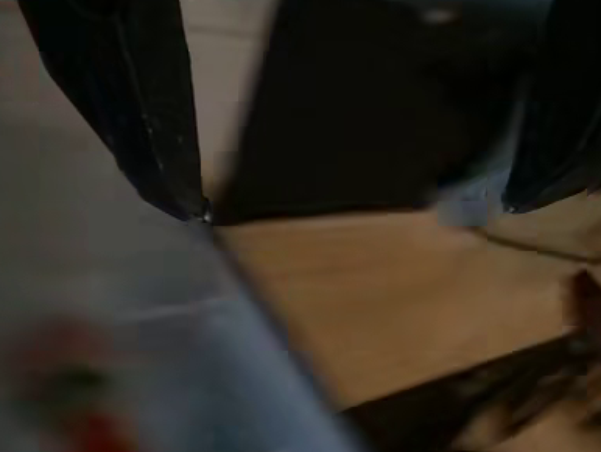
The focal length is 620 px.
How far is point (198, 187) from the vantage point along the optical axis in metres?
0.11

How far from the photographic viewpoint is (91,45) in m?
0.07

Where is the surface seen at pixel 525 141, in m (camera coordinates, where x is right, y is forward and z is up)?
(0.039, 0.108, 0.014)

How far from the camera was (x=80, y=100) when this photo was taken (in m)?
0.08

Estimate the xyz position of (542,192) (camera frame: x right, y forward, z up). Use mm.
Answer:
(40, 103, 5)

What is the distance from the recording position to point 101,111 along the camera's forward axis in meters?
0.08

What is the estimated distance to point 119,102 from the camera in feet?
0.27

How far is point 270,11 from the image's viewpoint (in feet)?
3.17

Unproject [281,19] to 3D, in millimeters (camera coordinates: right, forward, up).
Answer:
(-30, 977, 313)

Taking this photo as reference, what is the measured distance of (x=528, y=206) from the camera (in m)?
0.11

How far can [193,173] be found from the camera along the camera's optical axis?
105 mm

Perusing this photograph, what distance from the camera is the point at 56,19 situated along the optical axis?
0.07 m
